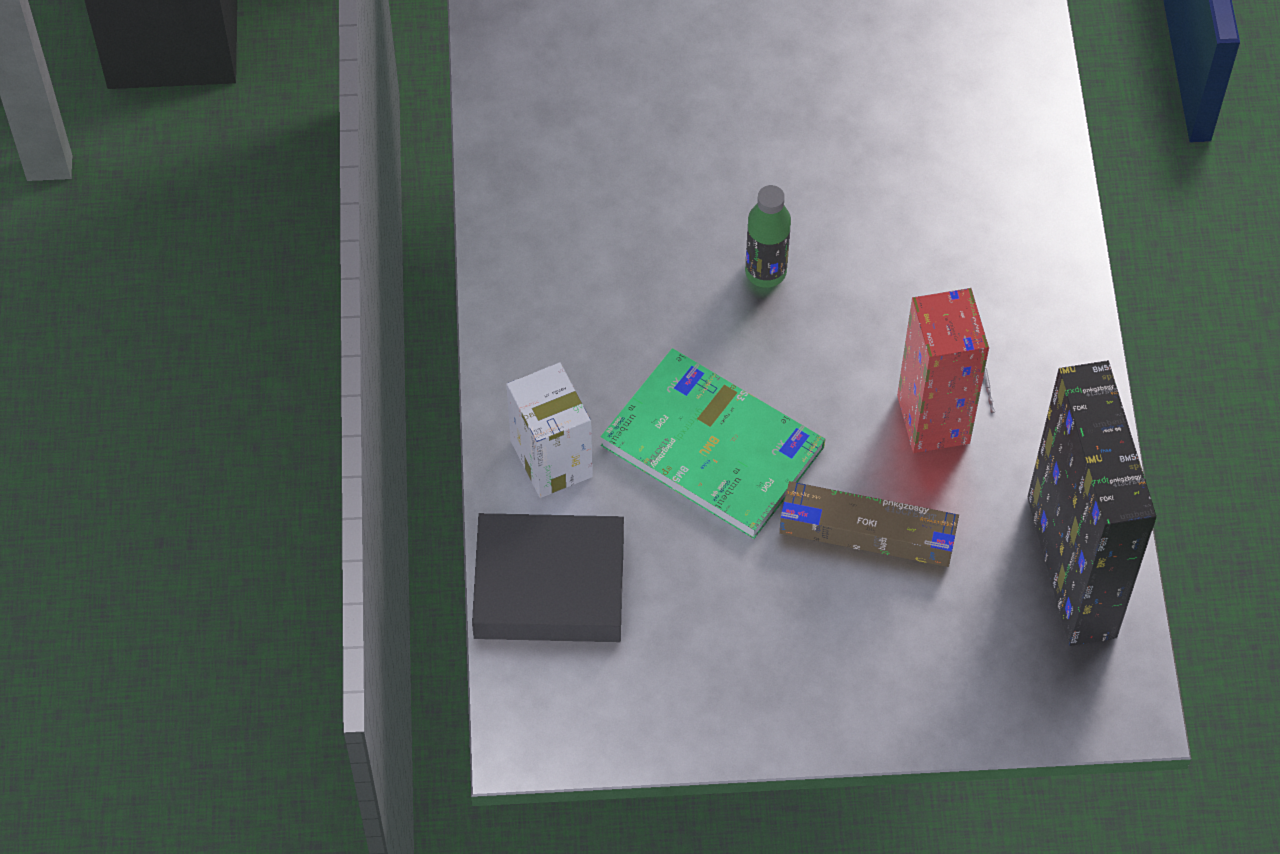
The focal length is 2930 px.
**Figure out whether the surface at (303, 776) or the box at pixel (942, 369) is nearer the camera.**
The box at pixel (942, 369).

**Between the surface at (26, 601) and the book at pixel (712, 442), which is further from where the shot was taken?**
The surface at (26, 601).

**I'd like to know the distance between the bottle at pixel (768, 238) and the box at pixel (942, 369).**
0.29 meters.

**What distance separates the bottle at pixel (768, 238) from the camera?**
3.29 meters.

**In this image, which is closer: the surface at (538, 590) or the surface at (236, 390)?**
The surface at (538, 590).

